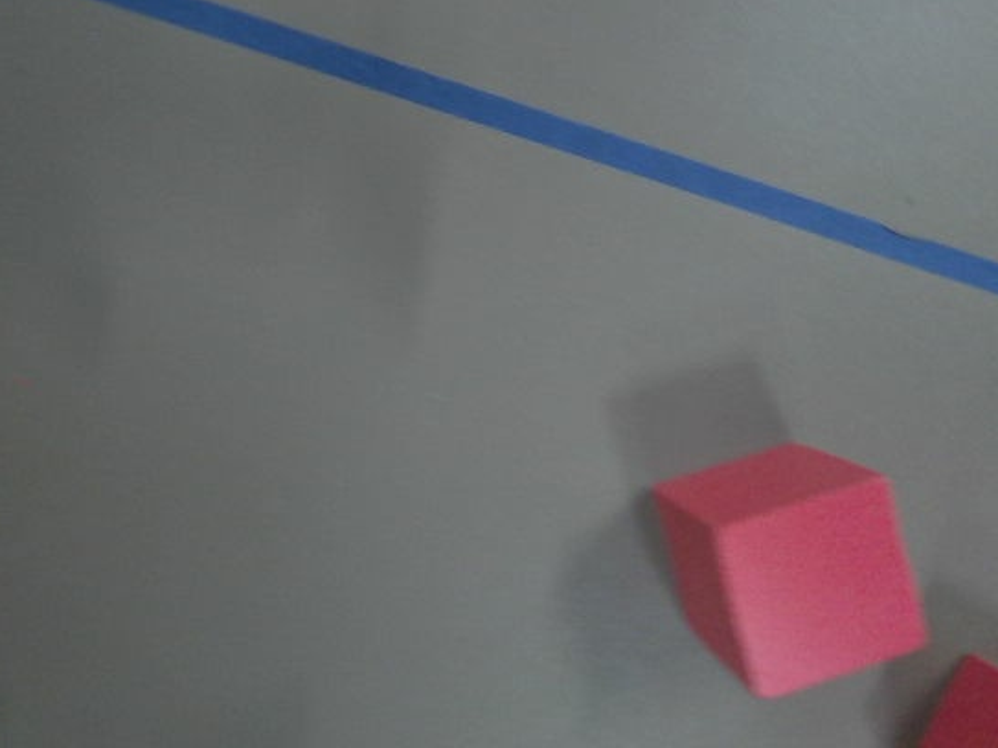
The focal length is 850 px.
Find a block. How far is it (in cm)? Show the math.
Pixel: (798, 592)
Edges: (759, 453), (824, 681)
Apparent span = sqrt((824 - 759)^2 + (681 - 453)^2) = 237 px
True span: about 7.0 cm
Depth = focal length * true span / apparent span = 850 * 7.0 / 237 = 25.1 cm
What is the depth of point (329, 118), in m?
0.268
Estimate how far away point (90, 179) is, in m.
0.263
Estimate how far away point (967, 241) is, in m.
0.288
